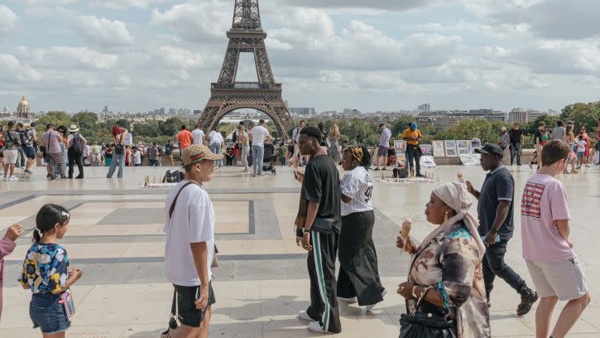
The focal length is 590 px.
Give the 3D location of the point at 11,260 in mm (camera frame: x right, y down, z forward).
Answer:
(-3609, 1143, 7315)

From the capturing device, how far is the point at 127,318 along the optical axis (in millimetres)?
5315

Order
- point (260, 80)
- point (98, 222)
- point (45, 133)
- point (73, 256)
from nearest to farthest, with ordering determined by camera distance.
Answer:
1. point (73, 256)
2. point (98, 222)
3. point (45, 133)
4. point (260, 80)

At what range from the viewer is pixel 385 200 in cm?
1271

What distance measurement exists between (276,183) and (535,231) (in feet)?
38.6

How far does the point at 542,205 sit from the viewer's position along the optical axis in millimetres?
4443

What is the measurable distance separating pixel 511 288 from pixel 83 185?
11856mm

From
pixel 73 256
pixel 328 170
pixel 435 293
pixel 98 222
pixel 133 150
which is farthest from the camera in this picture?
pixel 133 150

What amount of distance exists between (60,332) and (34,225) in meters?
6.30

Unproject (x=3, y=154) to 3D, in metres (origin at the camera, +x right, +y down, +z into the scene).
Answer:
(-8.13, -0.40, 15.97)

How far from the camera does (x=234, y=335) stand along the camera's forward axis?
4.98 meters

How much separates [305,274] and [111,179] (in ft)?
38.0

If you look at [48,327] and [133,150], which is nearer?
[48,327]

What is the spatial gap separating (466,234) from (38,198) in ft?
38.1

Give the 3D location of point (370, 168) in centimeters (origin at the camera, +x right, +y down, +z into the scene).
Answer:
(241, -2, 2040)

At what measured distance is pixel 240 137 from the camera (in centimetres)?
1908

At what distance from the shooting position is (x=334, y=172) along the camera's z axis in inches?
199

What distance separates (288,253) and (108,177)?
10.9 meters

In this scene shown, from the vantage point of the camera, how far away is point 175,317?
3877mm

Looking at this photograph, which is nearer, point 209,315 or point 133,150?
point 209,315

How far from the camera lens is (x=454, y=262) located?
3177 mm

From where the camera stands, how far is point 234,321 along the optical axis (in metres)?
5.31

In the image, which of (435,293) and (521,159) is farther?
(521,159)
